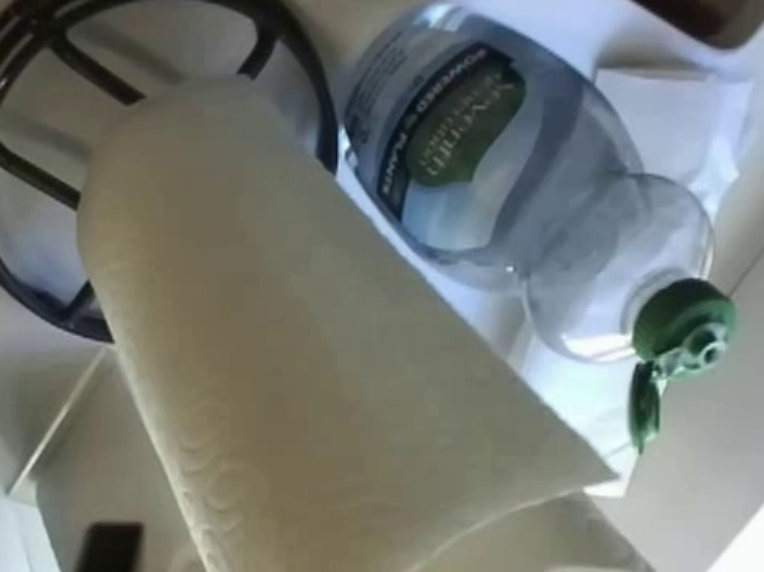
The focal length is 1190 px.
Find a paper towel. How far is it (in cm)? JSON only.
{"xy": [414, 554], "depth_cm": 22.7}
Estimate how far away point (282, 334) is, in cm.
29.4
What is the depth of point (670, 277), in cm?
36.9
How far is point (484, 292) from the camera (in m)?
0.448
